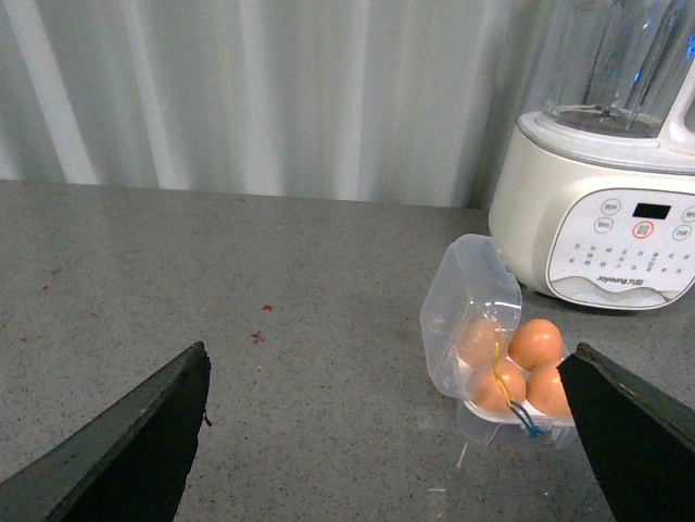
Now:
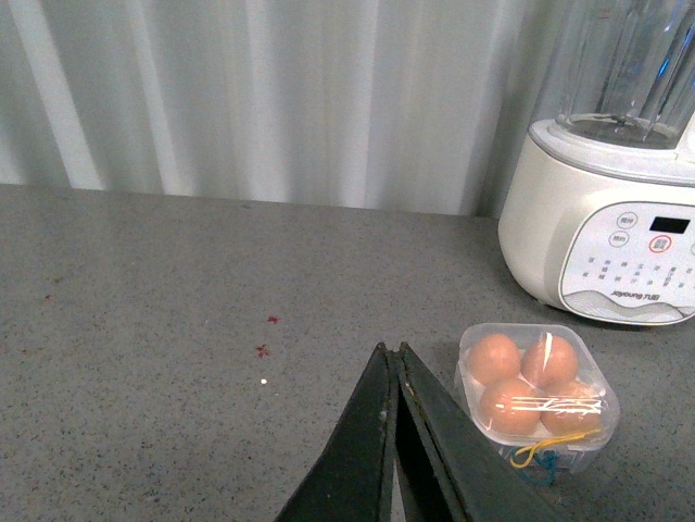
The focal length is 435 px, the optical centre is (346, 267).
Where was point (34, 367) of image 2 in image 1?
[33, 354]
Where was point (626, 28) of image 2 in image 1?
[609, 21]
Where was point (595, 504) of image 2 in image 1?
[579, 477]
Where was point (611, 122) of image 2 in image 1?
[596, 113]
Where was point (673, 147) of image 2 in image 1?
[655, 136]
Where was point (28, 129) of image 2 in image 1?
[23, 125]
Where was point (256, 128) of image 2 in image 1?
[250, 123]
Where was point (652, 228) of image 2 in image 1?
[634, 215]
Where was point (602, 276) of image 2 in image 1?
[587, 262]
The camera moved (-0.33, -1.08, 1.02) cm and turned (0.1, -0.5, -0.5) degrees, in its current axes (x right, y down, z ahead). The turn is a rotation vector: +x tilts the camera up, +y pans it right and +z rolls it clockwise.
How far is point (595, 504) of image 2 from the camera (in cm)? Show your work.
In image 1: (579, 477)
Lens distortion: small
Without the rotation = (579, 477) rotated by (-0.1, 0.5, 0.5) degrees = (582, 481)
Parallax in y = 481 − 504 = -23 px
Pixels from centre = 481 − 267 = 214 px
Depth = (focal length × move down − pixels from centre × move ahead) / parallax = (435 × (-1.08) − 214 × 1.02) / (-23) = (-469.8 − 218.28) / (-23) = -688.08 / (-23) = 29.9 cm
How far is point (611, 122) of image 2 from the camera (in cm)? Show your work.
In image 1: (596, 113)
Lens distortion: small
Without the rotation = (596, 113) rotated by (-0.1, 0.5, 0.5) degrees = (602, 115)
Parallax in x = 602 − 611 = -9 px, too small to triangulate
Depth ≈ 45.9 cm
